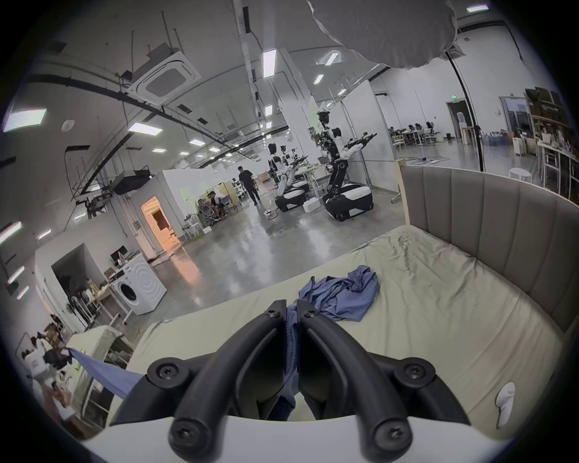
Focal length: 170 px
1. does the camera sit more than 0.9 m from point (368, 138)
yes
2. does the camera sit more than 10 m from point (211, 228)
no
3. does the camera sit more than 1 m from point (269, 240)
yes
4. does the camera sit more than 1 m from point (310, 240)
yes
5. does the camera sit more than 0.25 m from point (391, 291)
yes
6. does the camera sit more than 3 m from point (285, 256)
no
